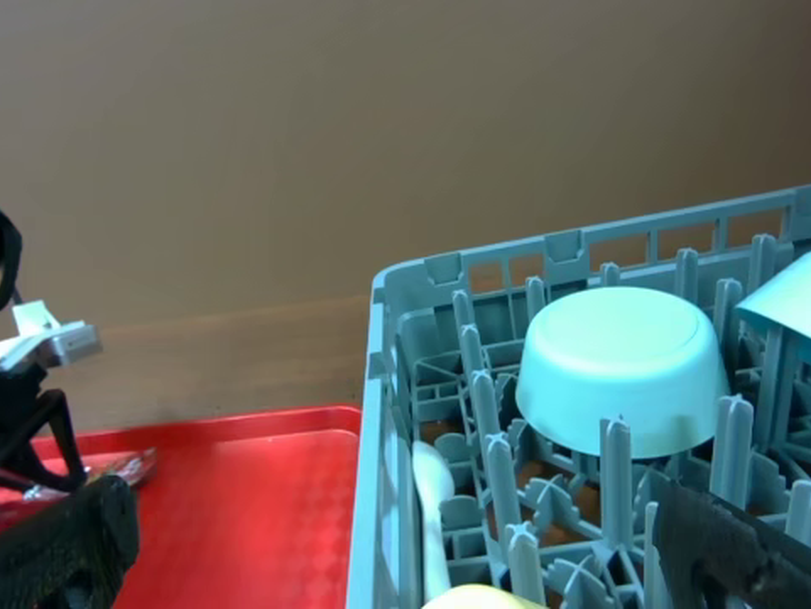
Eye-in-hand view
The Euclidean distance from the gripper fingertips to the large red serving tray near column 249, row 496 is 31.4 cm.
